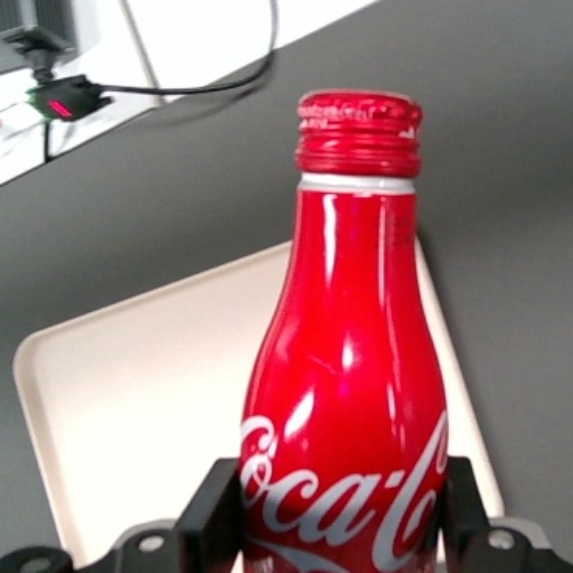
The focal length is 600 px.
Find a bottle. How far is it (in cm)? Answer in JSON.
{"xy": [345, 416], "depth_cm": 11.9}
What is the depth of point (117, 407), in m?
0.508
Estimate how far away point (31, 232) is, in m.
0.527
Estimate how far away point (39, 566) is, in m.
0.100
